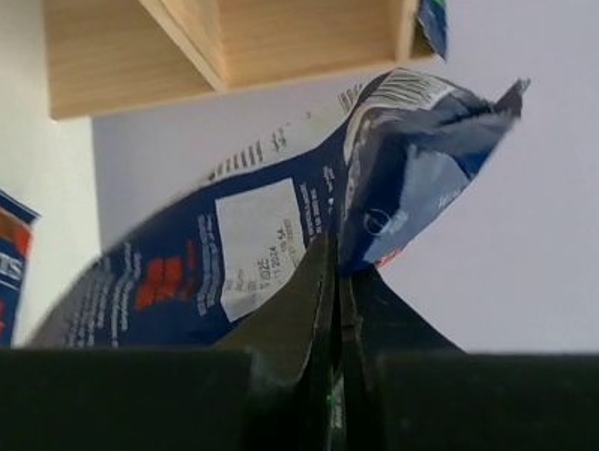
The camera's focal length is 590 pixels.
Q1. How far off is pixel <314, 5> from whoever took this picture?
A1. roughly 26.6 in

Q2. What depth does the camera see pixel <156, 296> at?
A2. roughly 6.6 in

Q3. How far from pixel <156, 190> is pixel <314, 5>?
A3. roughly 14.2 in

